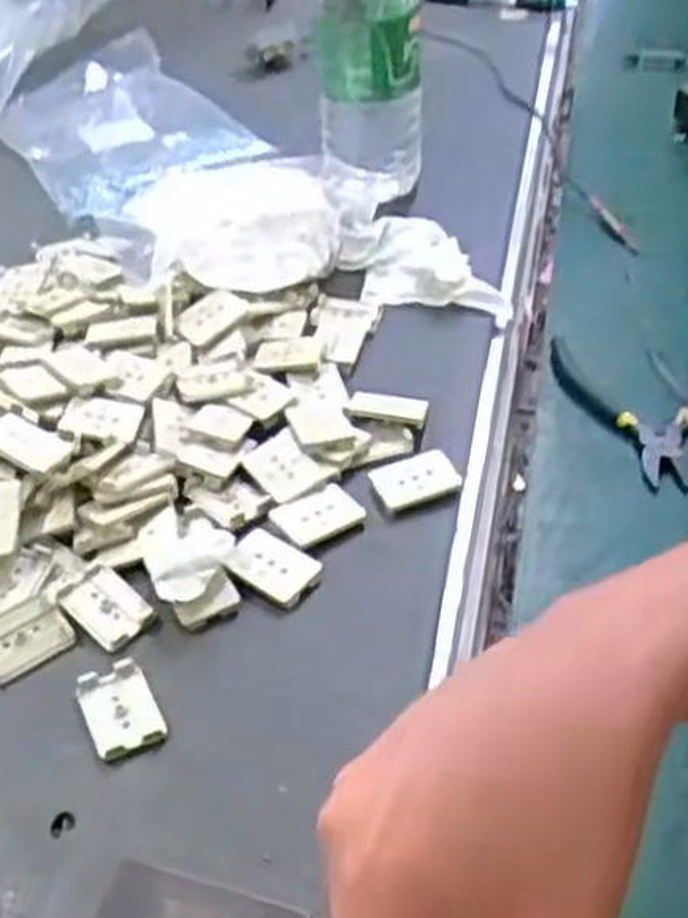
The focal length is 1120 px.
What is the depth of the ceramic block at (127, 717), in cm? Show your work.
Edge pixels: (92, 672), (128, 758)
Real size ≈ 3.7 cm
Apparent size = √((128 - 92)² + (758 - 672)²) = 93 px
Depth = focal length · real size / apparent size = 1120 · 3.7 / 93 = 44.6 cm
